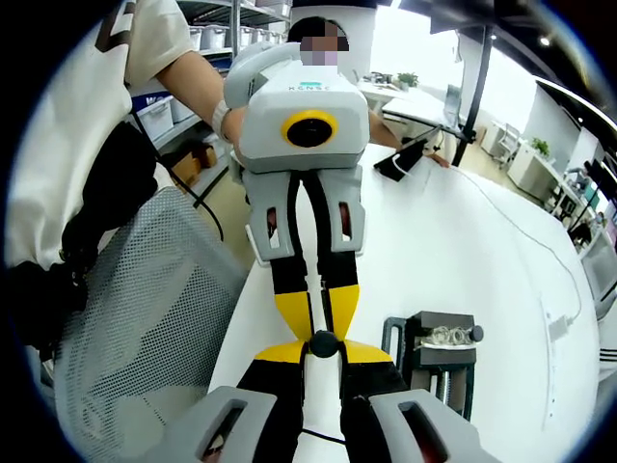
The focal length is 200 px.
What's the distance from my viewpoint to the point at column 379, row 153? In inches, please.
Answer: It's 19.9 inches away.
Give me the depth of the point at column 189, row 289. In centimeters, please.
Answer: Looks like 21.2 centimeters.
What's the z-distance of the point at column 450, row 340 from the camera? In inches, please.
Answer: 6.4 inches.
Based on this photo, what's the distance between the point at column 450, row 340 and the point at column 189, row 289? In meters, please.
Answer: That's roughly 0.305 meters.
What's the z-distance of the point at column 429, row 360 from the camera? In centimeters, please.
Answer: Estimated at 15.9 centimeters.
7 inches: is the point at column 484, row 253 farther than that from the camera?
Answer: yes
